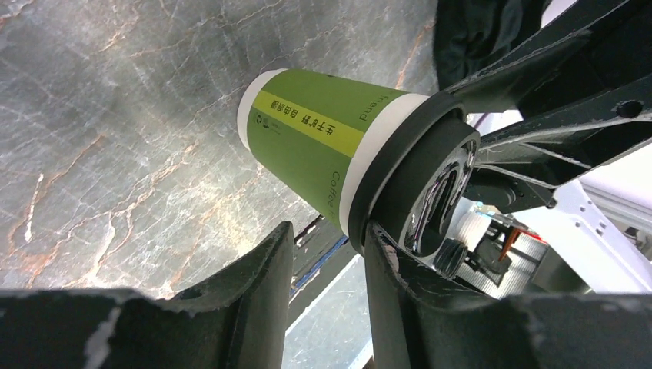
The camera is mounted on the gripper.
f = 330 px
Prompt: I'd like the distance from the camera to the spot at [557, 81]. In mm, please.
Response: about 202 mm

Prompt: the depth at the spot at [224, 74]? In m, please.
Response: about 0.182 m

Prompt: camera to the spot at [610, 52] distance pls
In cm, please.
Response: about 18.0 cm

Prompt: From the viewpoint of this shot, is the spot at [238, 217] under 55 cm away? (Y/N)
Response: Y

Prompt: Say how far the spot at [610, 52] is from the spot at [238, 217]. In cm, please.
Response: about 24.8 cm

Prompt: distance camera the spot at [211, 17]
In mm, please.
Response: about 163 mm

